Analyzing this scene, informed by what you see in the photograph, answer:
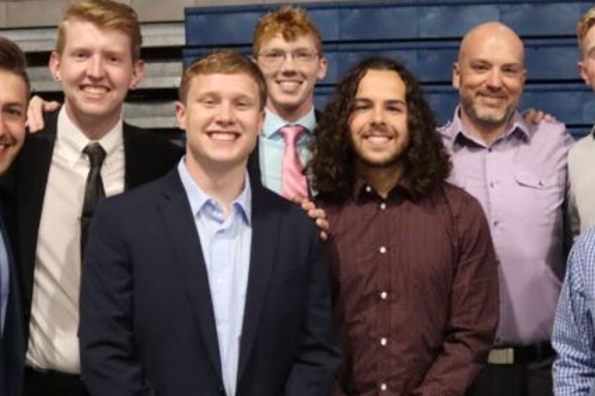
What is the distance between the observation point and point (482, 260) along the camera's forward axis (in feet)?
6.65

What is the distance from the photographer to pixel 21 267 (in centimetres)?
198

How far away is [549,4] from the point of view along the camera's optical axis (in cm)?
560

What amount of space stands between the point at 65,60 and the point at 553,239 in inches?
54.5

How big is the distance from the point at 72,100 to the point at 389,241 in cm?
83

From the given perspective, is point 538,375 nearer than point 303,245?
No

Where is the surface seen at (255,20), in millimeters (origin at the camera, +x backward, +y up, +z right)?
(-6003, 1283, -300)

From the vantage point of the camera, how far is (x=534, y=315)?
7.46 ft

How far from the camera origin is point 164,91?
21.8ft

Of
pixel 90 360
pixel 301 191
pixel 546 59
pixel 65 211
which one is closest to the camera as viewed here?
pixel 90 360

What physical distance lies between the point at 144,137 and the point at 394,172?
0.64 meters

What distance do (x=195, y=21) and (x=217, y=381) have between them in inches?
186

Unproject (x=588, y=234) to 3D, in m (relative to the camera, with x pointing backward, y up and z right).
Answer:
(-1.84, -0.08, 0.65)

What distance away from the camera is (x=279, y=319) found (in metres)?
1.78

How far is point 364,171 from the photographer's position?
2.08 meters

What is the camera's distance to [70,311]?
1981mm

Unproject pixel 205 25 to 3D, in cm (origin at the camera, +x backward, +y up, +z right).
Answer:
(-609, 126, -67)

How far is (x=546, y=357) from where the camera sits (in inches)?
90.6

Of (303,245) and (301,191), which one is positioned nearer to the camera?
(303,245)

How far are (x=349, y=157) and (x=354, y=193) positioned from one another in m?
0.09

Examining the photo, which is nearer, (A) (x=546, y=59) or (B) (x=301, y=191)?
(B) (x=301, y=191)

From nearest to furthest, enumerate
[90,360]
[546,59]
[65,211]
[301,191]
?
[90,360] < [65,211] < [301,191] < [546,59]

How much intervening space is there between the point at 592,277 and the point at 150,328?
933 millimetres
